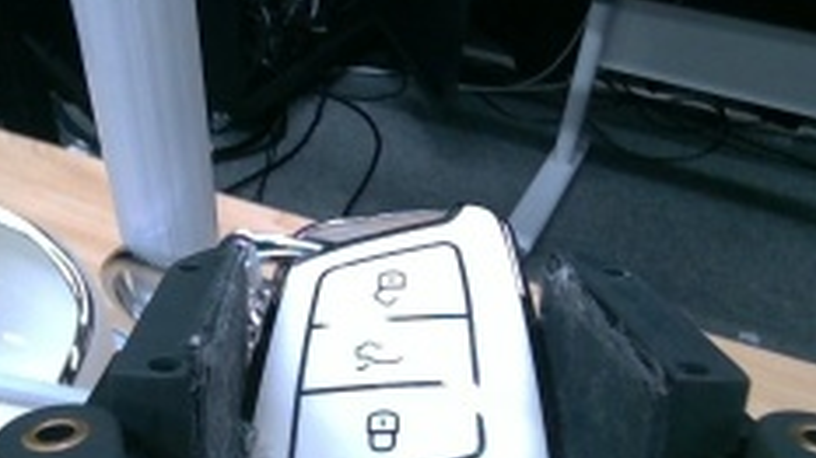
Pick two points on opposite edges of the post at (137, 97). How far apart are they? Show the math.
True span: about 1.9 cm
Edge pixels: (93, 102), (204, 90)
Apparent span = sqrt((204 - 93)^2 + (102 - 90)^2) = 112 px
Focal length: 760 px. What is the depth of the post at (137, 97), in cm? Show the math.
Distance = focal length * true span / apparent span = 760 * 1.9 / 112 = 12.9 cm
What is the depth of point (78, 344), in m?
0.289
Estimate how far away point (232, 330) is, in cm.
9.6
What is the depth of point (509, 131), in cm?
183.2
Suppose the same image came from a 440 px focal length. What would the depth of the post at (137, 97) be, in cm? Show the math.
Distance = focal length * true span / apparent span = 440 * 1.9 / 112 = 7.5 cm
